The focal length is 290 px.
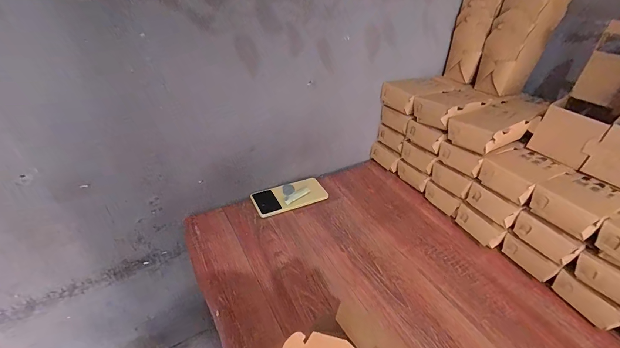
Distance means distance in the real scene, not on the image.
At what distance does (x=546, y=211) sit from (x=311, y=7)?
507 millimetres

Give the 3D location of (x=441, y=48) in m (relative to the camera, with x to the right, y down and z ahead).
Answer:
(0.320, -0.306, 0.711)

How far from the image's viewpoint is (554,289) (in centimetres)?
48.7

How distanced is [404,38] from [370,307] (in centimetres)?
55.4

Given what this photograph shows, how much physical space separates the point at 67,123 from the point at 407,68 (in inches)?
26.69

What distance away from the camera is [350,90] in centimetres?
67.2

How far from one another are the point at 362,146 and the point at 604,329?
1.794 ft

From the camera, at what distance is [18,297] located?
1.646 feet

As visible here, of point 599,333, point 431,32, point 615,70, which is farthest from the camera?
point 431,32

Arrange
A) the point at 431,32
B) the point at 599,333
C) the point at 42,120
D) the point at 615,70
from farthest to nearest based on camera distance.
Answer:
1. the point at 431,32
2. the point at 615,70
3. the point at 599,333
4. the point at 42,120

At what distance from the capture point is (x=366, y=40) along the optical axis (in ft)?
1.93

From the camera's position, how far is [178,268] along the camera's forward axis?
656mm

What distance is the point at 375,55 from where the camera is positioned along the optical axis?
2.079ft

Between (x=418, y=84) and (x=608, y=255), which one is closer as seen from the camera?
(x=608, y=255)

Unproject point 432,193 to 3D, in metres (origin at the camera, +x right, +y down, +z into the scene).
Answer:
(0.275, 0.043, 0.653)

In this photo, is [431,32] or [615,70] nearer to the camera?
[615,70]

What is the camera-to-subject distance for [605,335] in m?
0.43

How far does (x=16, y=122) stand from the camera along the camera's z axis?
1.244 ft

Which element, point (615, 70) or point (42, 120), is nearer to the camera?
point (42, 120)

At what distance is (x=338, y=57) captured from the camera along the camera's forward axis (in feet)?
1.90

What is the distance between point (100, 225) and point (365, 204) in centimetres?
51.2

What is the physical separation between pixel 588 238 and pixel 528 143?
0.700ft

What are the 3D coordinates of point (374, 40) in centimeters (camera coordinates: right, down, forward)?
(13.2, -27.5, 59.7)
